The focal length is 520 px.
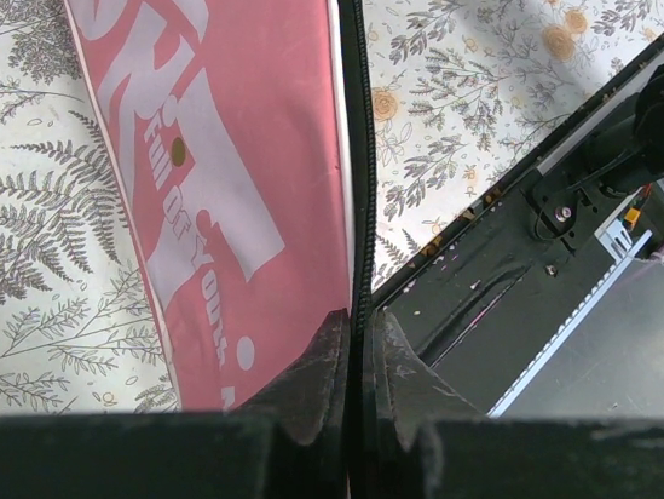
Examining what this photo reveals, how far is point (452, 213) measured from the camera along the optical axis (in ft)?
1.432

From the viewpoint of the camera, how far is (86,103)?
14.74 inches

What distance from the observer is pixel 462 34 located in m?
0.482

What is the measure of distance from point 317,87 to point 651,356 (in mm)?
458

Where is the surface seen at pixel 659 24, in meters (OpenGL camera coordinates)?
(0.377, 0.258, -0.568)

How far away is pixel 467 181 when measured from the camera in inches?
17.64

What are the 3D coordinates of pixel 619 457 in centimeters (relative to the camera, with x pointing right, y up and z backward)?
(1.8, -1.3, -3.1)

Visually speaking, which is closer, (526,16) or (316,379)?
(316,379)

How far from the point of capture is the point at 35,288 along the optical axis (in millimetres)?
341

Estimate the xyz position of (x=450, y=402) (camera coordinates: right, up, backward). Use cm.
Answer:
(1.9, -2.4, -8.1)

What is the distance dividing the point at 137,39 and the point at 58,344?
0.627 feet

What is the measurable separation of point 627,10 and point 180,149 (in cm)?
55.1

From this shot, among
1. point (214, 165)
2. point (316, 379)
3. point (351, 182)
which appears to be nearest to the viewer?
point (316, 379)

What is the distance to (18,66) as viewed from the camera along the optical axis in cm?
36.8

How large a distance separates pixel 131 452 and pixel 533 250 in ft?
1.499

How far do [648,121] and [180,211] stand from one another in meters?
0.355

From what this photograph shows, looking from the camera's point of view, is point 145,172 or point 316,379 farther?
point 145,172

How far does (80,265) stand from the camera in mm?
351

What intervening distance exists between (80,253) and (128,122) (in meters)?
0.098

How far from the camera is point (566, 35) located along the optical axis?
0.522 m

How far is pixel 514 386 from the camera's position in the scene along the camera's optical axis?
1.359 ft

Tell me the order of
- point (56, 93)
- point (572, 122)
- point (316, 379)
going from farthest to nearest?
point (572, 122), point (56, 93), point (316, 379)

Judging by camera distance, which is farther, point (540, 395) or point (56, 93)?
point (540, 395)
